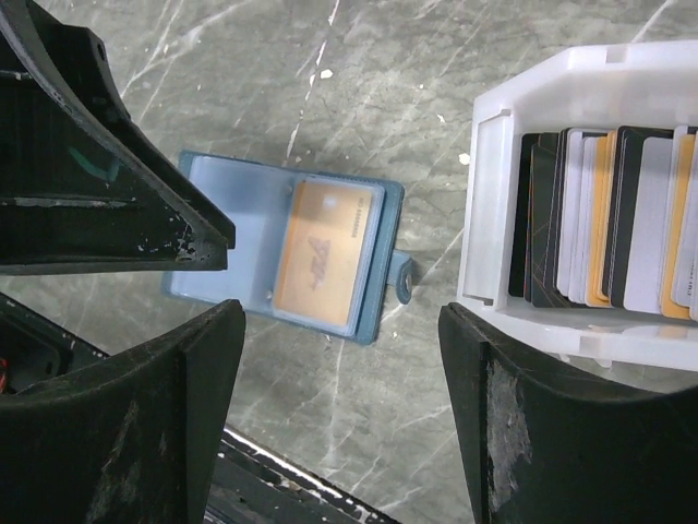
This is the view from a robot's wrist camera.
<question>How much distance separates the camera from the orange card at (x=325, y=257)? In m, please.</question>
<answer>0.273</answer>
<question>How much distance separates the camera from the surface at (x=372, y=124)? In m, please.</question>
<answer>0.277</answer>
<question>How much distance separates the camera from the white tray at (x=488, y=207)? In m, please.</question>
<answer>0.213</answer>
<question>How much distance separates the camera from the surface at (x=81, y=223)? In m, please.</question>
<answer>0.151</answer>
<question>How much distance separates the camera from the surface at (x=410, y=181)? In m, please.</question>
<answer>0.267</answer>
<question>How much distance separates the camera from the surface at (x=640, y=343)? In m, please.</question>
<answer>0.155</answer>
